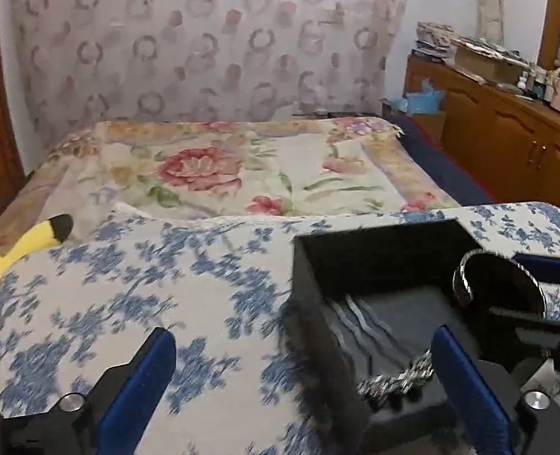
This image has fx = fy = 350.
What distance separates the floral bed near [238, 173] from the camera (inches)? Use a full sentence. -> The estimated depth of the floral bed near [238, 173] from the camera is 39.6 in.
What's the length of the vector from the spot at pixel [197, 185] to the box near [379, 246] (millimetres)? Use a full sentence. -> The spot at pixel [197, 185] and the box near [379, 246] are 777 mm apart.
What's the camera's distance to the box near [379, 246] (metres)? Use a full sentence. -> The distance from the camera to the box near [379, 246] is 0.235 m.
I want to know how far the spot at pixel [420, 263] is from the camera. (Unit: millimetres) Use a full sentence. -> Seen from the camera, the spot at pixel [420, 263] lies at a depth of 251 mm.
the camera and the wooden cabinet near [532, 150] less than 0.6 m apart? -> no
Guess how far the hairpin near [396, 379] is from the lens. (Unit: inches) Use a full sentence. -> The distance between the lens and the hairpin near [396, 379] is 7.2 in.
